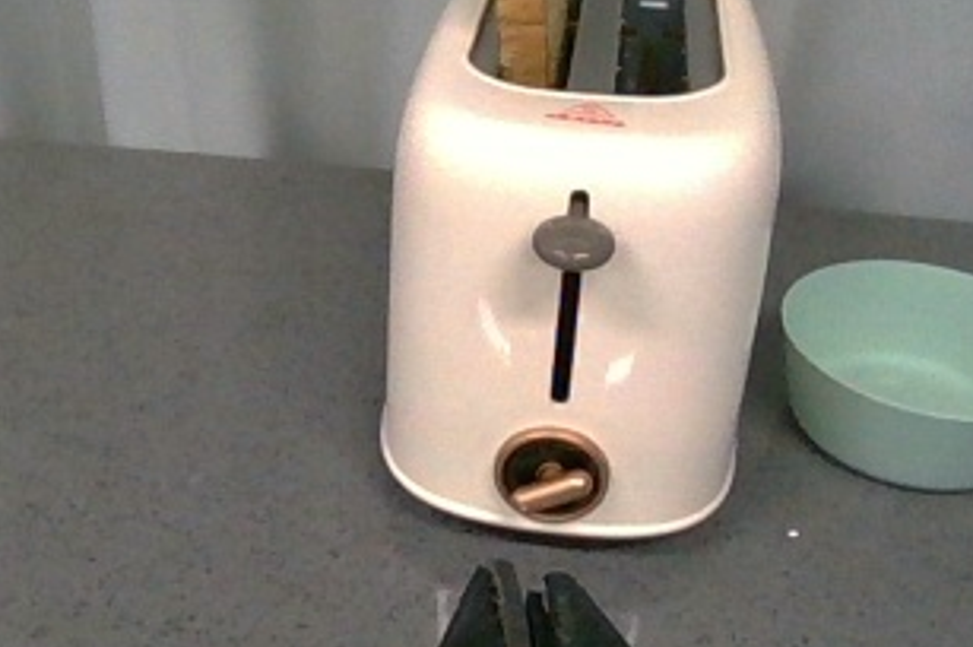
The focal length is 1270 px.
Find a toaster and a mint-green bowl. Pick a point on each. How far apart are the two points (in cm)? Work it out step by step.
Toaster: at (581, 220), depth ≈ 37.2 cm
Mint-green bowl: at (933, 379), depth ≈ 56.0 cm
Difference in the image plane ≈ 19.0 cm
Depth difference = 56.0 - 37.2 = 18.8 cm
Total distance = √(difference in the image plane² + depth difference²) = √(19.0² + 18.8²) = 26.7 cm
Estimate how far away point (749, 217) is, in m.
0.392
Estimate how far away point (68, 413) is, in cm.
53.5
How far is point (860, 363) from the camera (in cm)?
56.6
